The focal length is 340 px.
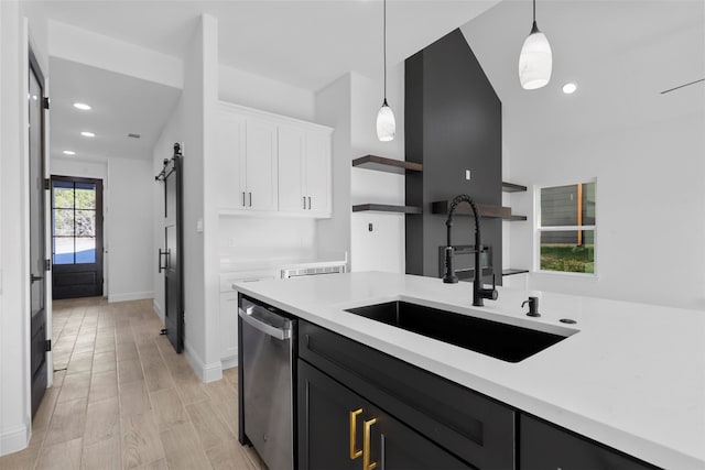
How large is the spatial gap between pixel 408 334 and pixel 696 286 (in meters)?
4.83

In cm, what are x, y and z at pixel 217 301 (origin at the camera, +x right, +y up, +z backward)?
(-115, -56, -291)

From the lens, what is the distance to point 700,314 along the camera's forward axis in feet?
4.02

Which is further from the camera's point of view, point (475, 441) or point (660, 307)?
point (660, 307)

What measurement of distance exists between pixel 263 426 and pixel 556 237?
5.48 metres

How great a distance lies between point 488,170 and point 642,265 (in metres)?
2.30

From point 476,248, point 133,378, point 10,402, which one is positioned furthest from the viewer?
point 133,378

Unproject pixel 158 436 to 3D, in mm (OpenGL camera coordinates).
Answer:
(-1172, -1215, -2057)

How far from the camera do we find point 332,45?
326 centimetres

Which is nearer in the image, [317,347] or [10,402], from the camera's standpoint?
[317,347]

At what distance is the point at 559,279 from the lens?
5.29m

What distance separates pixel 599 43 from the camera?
3.88 meters

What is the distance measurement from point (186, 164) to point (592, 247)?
5503 millimetres

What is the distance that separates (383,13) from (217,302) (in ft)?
9.23

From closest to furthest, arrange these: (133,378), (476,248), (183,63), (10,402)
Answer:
(476,248)
(10,402)
(133,378)
(183,63)

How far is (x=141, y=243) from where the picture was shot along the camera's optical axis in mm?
6367

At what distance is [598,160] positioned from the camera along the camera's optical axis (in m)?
4.75

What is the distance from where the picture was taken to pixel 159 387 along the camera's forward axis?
8.83 feet

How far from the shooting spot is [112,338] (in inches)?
155

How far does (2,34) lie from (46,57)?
1069 millimetres

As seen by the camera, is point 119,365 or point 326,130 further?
point 326,130

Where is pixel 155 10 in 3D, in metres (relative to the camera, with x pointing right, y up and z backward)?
(-1.54, 1.76, -2.67)

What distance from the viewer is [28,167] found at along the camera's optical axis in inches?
79.4
